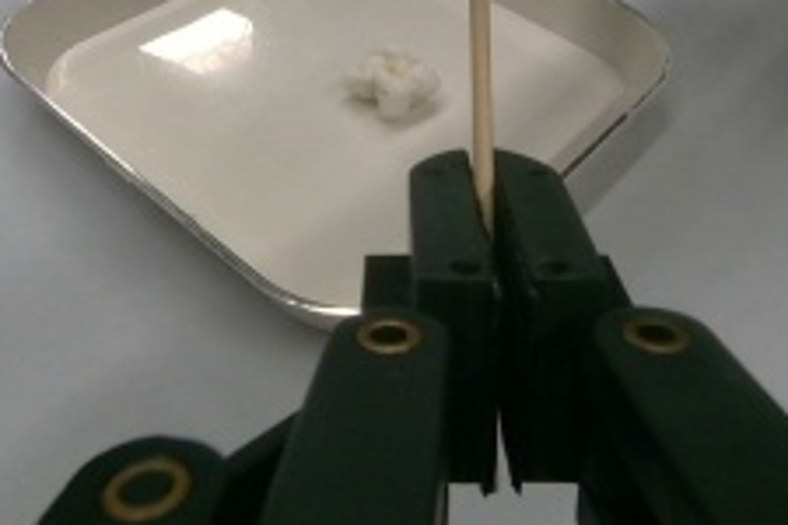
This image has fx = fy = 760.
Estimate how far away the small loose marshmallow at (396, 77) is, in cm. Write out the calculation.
Physical span ≈ 1.9 cm
Opposite edges: (379, 113), (407, 56)
Apparent span = √((407 − 379)² + (113 − 56)²) = 64 px
Depth = focal length × physical span ÷ apparent span = 760 × 1.9 ÷ 64 = 22.6 cm
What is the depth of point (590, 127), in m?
0.22
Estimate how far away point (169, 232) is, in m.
0.18
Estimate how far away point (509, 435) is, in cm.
8.2
